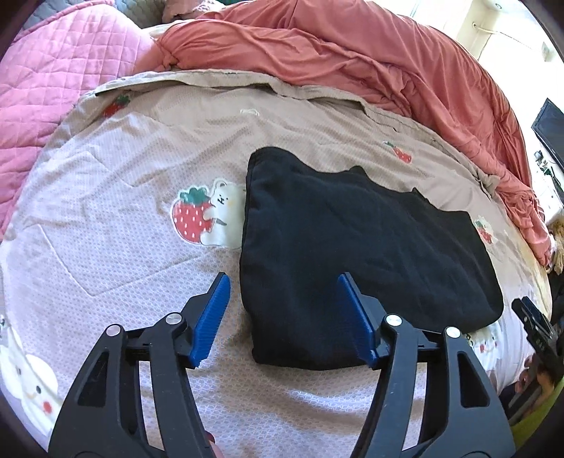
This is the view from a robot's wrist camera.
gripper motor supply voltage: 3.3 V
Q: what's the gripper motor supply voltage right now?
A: it's reading 3.3 V.
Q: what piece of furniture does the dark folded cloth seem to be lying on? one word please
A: bed
Q: Could you tell me how far apart the bedspread at (106, 218) and the point at (318, 51) really are?
A: 55.8 cm
Q: is the point at (318, 51) more distant from the lens than the black garment at (353, 254)
(yes/no)
A: yes
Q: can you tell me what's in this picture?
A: a folded piece of black clothing is lying on a pale bed cover with strawberry and bear prints, with gripper fingers in front and pink and coral bedding behind.
Q: Find the depth of the bedspread at (106, 218).
A: 17.7 cm
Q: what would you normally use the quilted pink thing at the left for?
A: it's bedding, normally used to cover a bed and keep warm.
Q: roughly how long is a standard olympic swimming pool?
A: 50 metres
